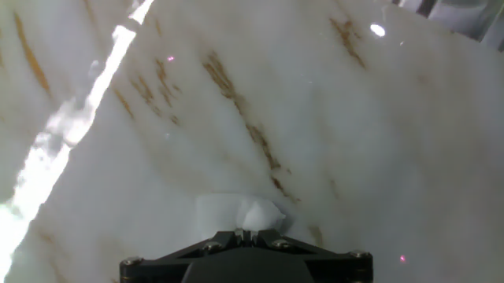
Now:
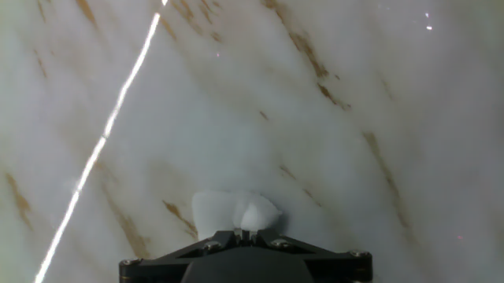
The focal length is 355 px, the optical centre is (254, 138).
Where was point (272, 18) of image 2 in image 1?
[230, 107]
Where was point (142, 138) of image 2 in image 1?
[95, 213]
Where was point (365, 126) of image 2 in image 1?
[311, 219]
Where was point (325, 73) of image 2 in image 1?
[278, 166]
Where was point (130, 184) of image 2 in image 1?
[80, 257]
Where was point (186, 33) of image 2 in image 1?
[144, 112]
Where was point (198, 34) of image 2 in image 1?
[156, 115]
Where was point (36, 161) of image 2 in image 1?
out of view
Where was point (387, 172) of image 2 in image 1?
hidden
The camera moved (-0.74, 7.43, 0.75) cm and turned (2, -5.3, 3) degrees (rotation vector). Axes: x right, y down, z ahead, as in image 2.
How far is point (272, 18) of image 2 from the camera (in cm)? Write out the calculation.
In image 1: (230, 107)
Lens distortion: small
Corrected for the turn = (230, 107) rotated by (-2, 5.3, -3) degrees = (262, 120)
Parallax in y = 120 − 18 = 102 px
Pixels from centre = 120 − 138 = -18 px
Depth = (focal length × move down − pixels from centre × move ahead) ÷ parallax = (355 × 7.43 − (-18) × 0.75) ÷ 102 = (2637.65 − (-13.5)) ÷ 102 = 2651.15 ÷ 102 = 26.0 cm
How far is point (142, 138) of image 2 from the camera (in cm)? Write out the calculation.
In image 1: (95, 213)
Lens distortion: small
Corrected for the turn = (95, 213) rotated by (-2, 5.3, -3) degrees = (136, 230)
Parallax in y = 230 − 138 = 92 px
Pixels from centre = 230 − 138 = 92 px
Depth = (focal length × move down − pixels from centre × move ahead) ÷ parallax = (355 × 7.43 − 92 × 0.75) ÷ 92 = (2637.65 − 69) ÷ 92 = 2568.65 ÷ 92 = 27.9 cm
